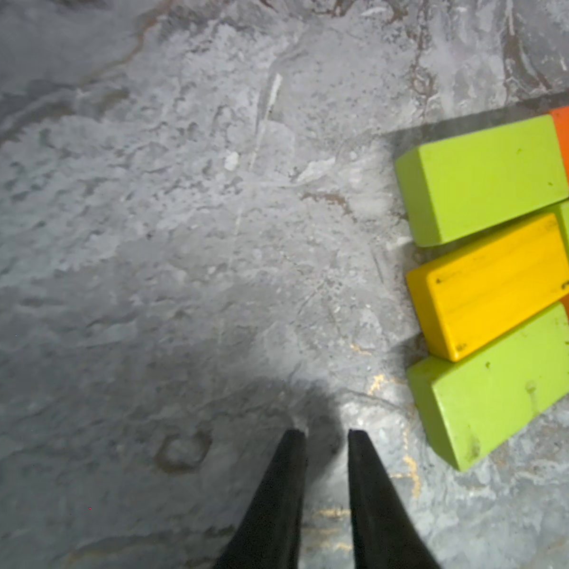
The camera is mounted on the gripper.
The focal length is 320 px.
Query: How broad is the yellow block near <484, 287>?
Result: 2.9 centimeters
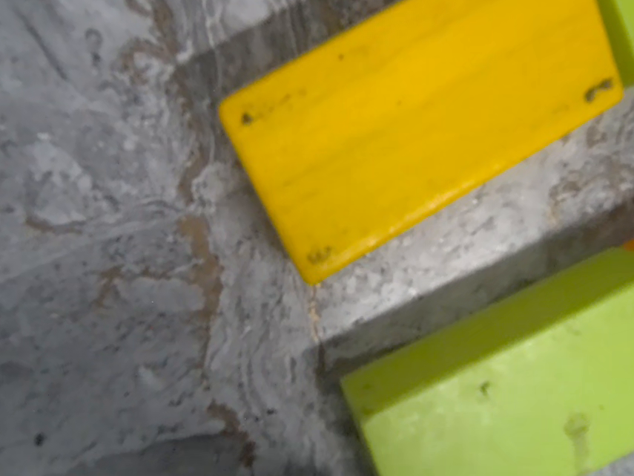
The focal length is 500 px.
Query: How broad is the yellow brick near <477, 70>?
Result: 2.8 centimeters
